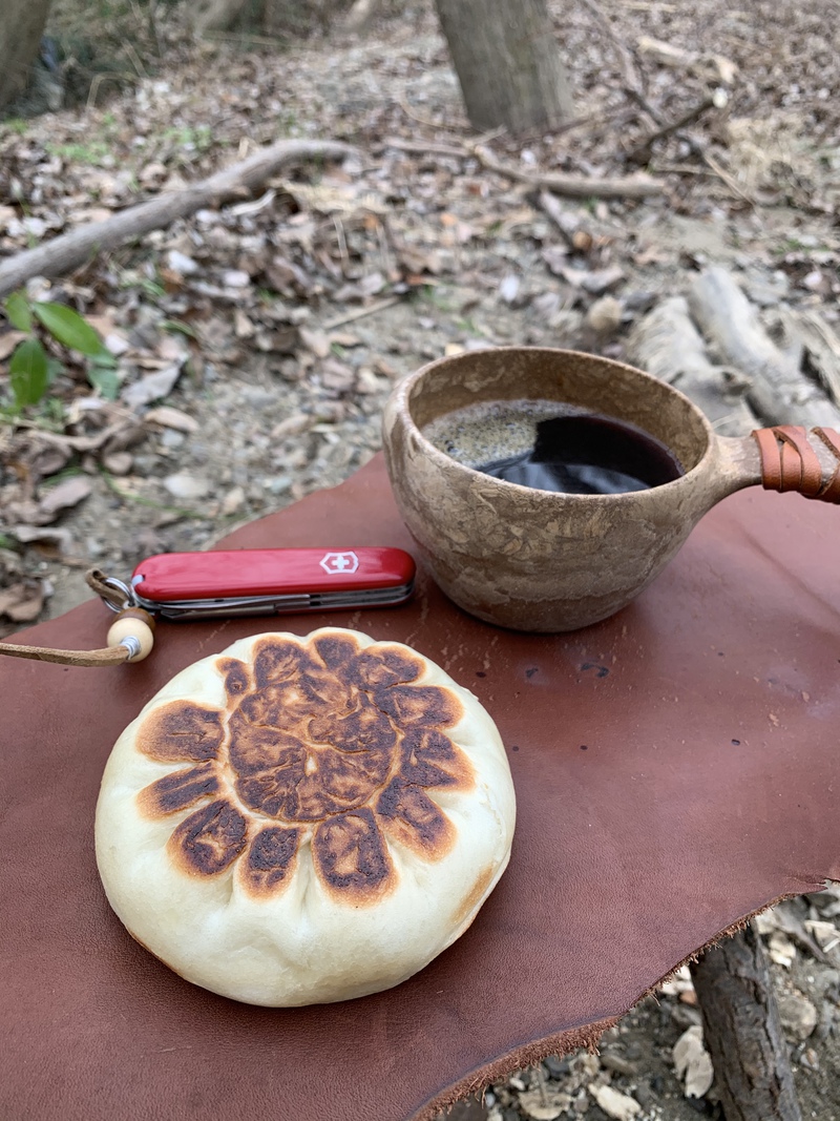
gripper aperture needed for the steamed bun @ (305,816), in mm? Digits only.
100

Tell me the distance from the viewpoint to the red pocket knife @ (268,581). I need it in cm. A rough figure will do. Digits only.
30

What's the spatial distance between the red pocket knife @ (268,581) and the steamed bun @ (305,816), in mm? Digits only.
89

